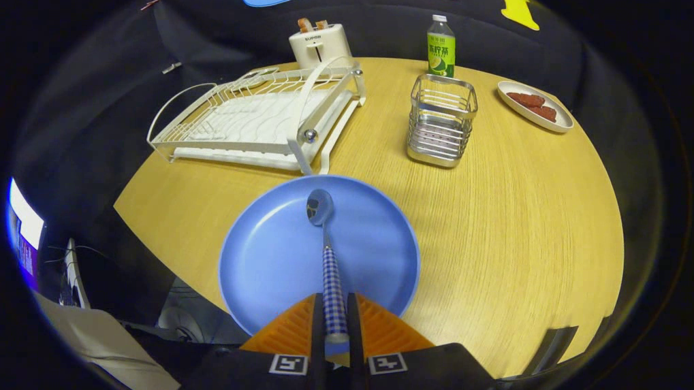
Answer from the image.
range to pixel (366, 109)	366 mm
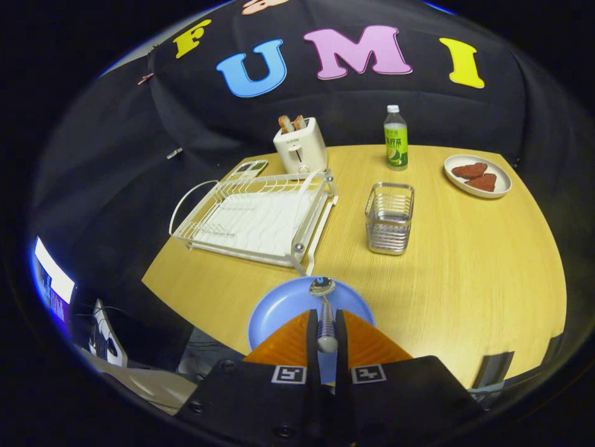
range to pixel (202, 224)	591 mm
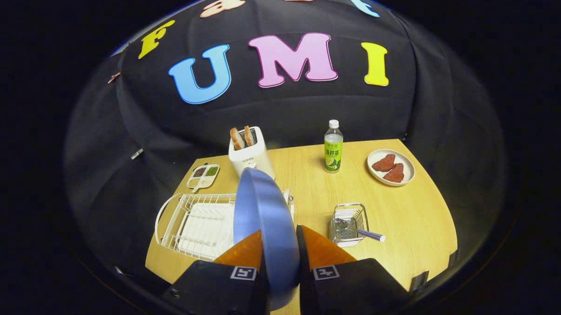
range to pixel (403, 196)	352 mm
